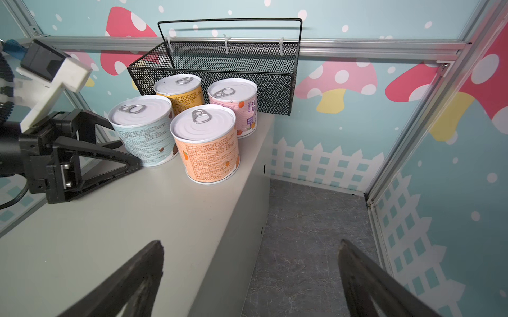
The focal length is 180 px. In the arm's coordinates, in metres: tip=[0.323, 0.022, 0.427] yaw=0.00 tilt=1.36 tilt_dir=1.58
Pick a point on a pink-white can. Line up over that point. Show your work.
Pink-white can: at (231, 93)
Going straight down, the gripper lands at: (248, 295)
Gap right in the picture ~ -0.023 m
Gap up in the picture ~ 0.209 m
Picture right, in the arm's axes = (cos(yaw), sin(yaw)) = (cos(0.00), sin(0.00)) = (1.000, 0.000)
Picture up, in the arm's axes = (-sin(yaw), cos(yaw)) = (0.000, 1.000)
Move = gap right * picture right + gap up * picture up = -0.023 * (1.000, 0.000) + 0.209 * (0.000, 1.000) = (-0.023, 0.209) m
New position = tip + move = (0.323, 0.022) + (-0.023, 0.209) = (0.300, 0.231) m
Length of the move = sqrt((-0.023)**2 + 0.209**2) = 0.210 m
Already lined up (within 0.02 m)? 0.210 >= 0.02, so no
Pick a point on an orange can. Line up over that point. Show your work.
Orange can: at (203, 131)
Going straight down, the gripper lands at: (248, 295)
Gap right in the picture ~ -0.048 m
Gap up in the picture ~ 0.124 m
Picture right, in the arm's axes = (cos(yaw), sin(yaw)) = (cos(0.00), sin(0.00)) = (1.000, 0.000)
Picture up, in the arm's axes = (-sin(yaw), cos(yaw)) = (0.000, 1.000)
Move = gap right * picture right + gap up * picture up = -0.048 * (1.000, 0.000) + 0.124 * (0.000, 1.000) = (-0.048, 0.124) m
New position = tip + move = (0.323, 0.022) + (-0.048, 0.124) = (0.275, 0.146) m
Length of the move = sqrt((-0.048)**2 + 0.124**2) = 0.133 m
Already lined up (within 0.02 m)? 0.133 >= 0.02, so no
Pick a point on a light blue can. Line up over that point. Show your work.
Light blue can: at (141, 117)
Going straight down, the gripper lands at: (248, 295)
Gap right in the picture ~ -0.129 m
Gap up in the picture ~ 0.153 m
Picture right, in the arm's axes = (cos(yaw), sin(yaw)) = (cos(0.00), sin(0.00)) = (1.000, 0.000)
Picture up, in the arm's axes = (-sin(yaw), cos(yaw)) = (0.000, 1.000)
Move = gap right * picture right + gap up * picture up = -0.129 * (1.000, 0.000) + 0.153 * (0.000, 1.000) = (-0.129, 0.153) m
New position = tip + move = (0.323, 0.022) + (-0.129, 0.153) = (0.194, 0.175) m
Length of the move = sqrt((-0.129)**2 + 0.153**2) = 0.200 m
Already lined up (within 0.02 m)? 0.200 >= 0.02, so no
